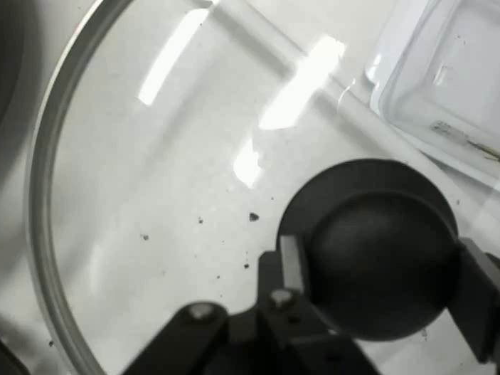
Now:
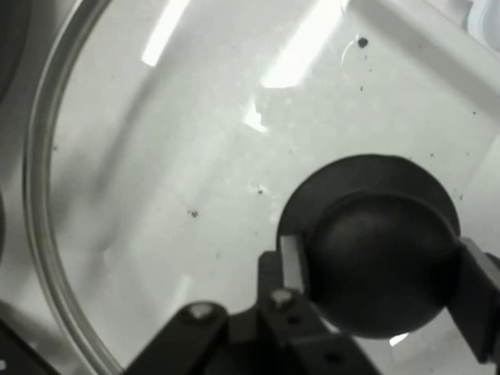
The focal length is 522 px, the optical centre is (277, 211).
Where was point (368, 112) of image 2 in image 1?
[291, 164]
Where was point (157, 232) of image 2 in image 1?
[114, 251]
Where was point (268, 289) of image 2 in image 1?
on the gripper
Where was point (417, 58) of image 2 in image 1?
[331, 123]
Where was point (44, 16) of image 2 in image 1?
[32, 71]
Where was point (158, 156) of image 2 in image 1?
[118, 190]
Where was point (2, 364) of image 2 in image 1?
out of view
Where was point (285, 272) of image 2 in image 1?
on the gripper
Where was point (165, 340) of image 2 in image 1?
on the gripper
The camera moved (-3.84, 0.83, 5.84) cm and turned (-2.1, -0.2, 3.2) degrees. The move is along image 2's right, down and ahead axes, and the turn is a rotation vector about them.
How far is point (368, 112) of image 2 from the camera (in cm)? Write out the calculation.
Same point in image 1: (291, 164)
Lens distortion: small
With the camera's turn undone = (291, 164) rotated by (2.1, 0.2, -3.2) degrees = (290, 144)
Parallax in x = 290 - 368 = -78 px
Pixels from centre = 290 - 277 = 13 px
Depth = (focal length * move right - pixels from centre * move ahead) / parallax = (522 * (-3.84) - 13 * 5.84) / (-78) = (-2004.48 - 75.92) / (-78) = -2080.4 / (-78) = 26.7 cm
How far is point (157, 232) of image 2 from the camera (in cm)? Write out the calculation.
Same point in image 1: (114, 251)
Lens distortion: small
With the camera's turn undone = (114, 251) rotated by (2.1, 0.2, -3.2) degrees = (118, 241)
Parallax in x = 118 - 157 = -39 px
Pixels from centre = 118 - 277 = -159 px
Depth = (focal length * move right - pixels from centre * move ahead) / parallax = (522 * (-3.84) - (-159) * 5.84) / (-39) = (-2004.48 - (-928.56)) / (-39) = -1075.92 / (-39) = 27.6 cm
